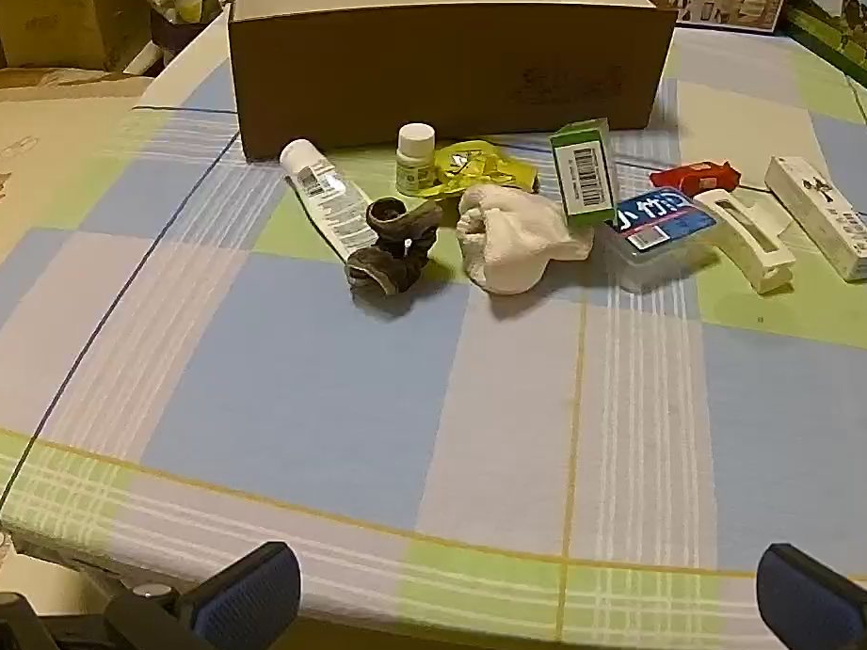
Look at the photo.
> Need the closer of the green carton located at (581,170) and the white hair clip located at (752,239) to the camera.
The green carton.
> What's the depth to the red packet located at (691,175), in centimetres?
~51.3 cm.
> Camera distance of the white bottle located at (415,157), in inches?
~18.3 in.
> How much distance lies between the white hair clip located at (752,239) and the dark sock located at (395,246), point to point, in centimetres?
~24.0 cm.
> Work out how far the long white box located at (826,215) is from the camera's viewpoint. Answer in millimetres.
~499 mm.
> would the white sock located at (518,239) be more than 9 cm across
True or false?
False.
